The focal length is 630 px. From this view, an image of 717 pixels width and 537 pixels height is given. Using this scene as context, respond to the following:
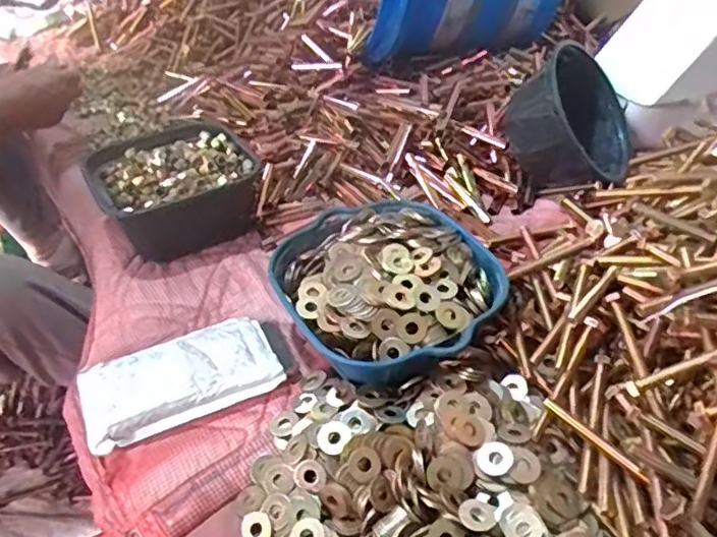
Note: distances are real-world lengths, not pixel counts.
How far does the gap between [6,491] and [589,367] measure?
94.3cm

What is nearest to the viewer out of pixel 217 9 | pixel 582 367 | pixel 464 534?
pixel 464 534

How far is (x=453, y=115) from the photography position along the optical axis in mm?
766

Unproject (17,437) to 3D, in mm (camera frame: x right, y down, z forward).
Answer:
(-547, 272, 1007)

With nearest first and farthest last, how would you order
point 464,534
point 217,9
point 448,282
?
point 464,534
point 448,282
point 217,9

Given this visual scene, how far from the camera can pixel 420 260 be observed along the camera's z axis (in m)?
0.558

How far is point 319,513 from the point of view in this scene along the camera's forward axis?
0.457 m

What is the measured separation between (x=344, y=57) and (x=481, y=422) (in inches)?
22.57

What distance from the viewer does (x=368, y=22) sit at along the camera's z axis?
0.840 m

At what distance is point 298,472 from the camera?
0.478 metres

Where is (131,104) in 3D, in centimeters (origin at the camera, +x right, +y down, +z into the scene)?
(-35.0, -25.4, 96.7)

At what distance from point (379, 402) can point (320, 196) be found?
1.072 feet

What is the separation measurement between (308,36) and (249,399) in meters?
0.582

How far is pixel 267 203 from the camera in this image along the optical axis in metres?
0.707

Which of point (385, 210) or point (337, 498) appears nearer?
point (337, 498)

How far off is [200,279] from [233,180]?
0.371ft

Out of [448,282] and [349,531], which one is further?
[448,282]

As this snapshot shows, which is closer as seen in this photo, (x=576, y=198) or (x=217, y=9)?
(x=576, y=198)

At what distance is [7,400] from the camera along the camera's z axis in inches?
41.47

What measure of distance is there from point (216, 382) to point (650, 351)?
1.144 ft

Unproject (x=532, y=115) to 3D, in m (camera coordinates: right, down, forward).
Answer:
(0.188, -0.166, 0.677)

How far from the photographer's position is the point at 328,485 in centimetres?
46.1

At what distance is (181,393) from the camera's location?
1.698 feet
